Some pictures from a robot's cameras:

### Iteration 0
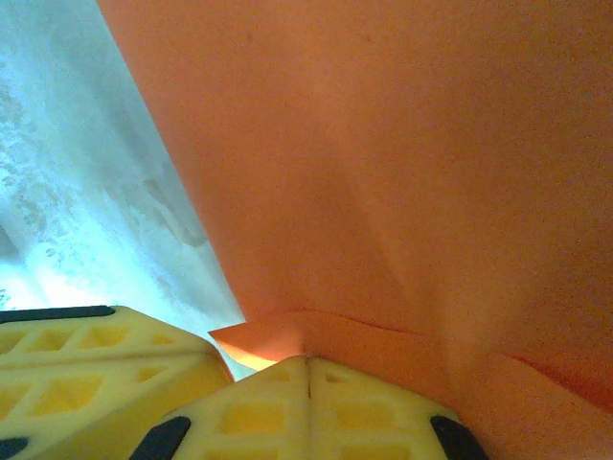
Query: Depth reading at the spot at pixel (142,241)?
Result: The spot at pixel (142,241) sits about 135mm away.

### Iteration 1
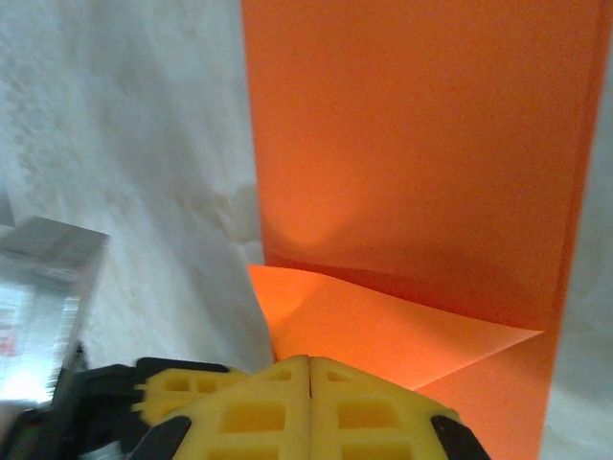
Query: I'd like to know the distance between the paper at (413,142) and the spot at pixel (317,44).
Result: Best guess: 43mm.
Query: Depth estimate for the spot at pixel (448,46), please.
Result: 87mm from the camera.
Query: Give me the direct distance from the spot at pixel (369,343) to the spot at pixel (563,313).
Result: 57mm
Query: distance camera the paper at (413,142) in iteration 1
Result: Roughly 98mm.

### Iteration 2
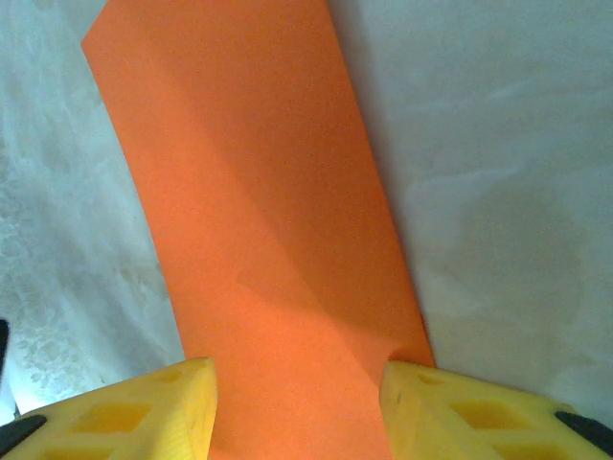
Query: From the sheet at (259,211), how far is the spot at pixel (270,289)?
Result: Somewhere around 23mm.
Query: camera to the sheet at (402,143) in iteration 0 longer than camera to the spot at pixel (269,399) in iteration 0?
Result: no
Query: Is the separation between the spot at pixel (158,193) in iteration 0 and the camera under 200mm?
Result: yes
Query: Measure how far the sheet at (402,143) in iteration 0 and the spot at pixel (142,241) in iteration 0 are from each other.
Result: Somewhere around 114mm.
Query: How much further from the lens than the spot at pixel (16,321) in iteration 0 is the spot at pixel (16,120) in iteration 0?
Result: The spot at pixel (16,120) in iteration 0 is farther by 81mm.
